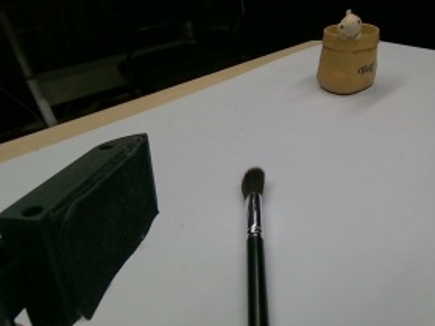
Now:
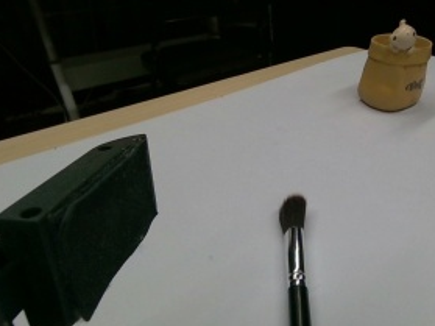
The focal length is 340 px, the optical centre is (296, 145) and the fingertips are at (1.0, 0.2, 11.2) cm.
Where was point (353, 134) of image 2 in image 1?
[312, 117]
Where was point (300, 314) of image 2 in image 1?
[256, 261]
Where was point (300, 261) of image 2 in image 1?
[257, 219]
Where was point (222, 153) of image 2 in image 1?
[193, 141]
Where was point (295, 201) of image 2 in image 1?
[254, 173]
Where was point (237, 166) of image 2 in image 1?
[206, 151]
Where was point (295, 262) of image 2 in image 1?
[253, 220]
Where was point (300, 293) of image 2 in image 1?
[256, 243]
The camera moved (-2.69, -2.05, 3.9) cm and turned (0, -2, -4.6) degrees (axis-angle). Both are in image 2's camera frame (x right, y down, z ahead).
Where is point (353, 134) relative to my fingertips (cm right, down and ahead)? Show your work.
Same point in image 1: (312, 117)
Lens distortion: small
Corrected for the turn = (312, 117) rotated by (0, 2, 4.6) degrees = (326, 119)
Disparity in x = 326 − 353 = -27 px
Pixels from centre = 326 − 296 = 30 px
Depth = (focal length × move right − pixels from centre × move ahead) / disparity = (340 × (-2.69) − 30 × 3.9) / (-27) = (-914.6 − 117) / (-27) = -1031.6 / (-27) = 38.2 cm
Right of the camera = (x − centre x) × depth / focal length = (353 − 296) × 38.2 / 340 = 6.4 cm
Down from the camera = (y − centre y) × depth / focal length = (134 − 145) × 38.2 / 340 = -1.2 cm
From the fingertips = (right, down, depth) − fingertips = (6.4, -1.2, 38.2) − (1.0, 0.2, 11.2) = (5.4, -1.4, 27.0) cm
Between the fingers? no
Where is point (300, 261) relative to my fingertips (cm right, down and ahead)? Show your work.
Same point in image 1: (257, 219)
Lens distortion: small
Corrected for the turn = (257, 219) rotated by (0, 2, 4.6) degrees = (263, 216)
Disparity in y = 216 − 261 = -45 px
Pixels from centre = 216 − 145 = 71 px
Depth = (focal length × move down − pixels from centre × move ahead) / disparity = (340 × (-2.05) − 71 × 3.9) / (-45) = (-697 − 276.9) / (-45) = -973.9 / (-45) = 21.6 cm
Right of the camera = (x − centre x) × depth / focal length = (300 − 296) × 21.6 / 340 = 0.3 cm
Down from the camera = (y − centre y) × depth / focal length = (261 − 145) × 21.6 / 340 = 7.4 cm
From the fingertips = (right, down, depth) − fingertips = (0.3, 7.4, 21.6) − (1.0, 0.2, 11.2) = (-0.7, 7.2, 10.4) cm
Between the fingers? no
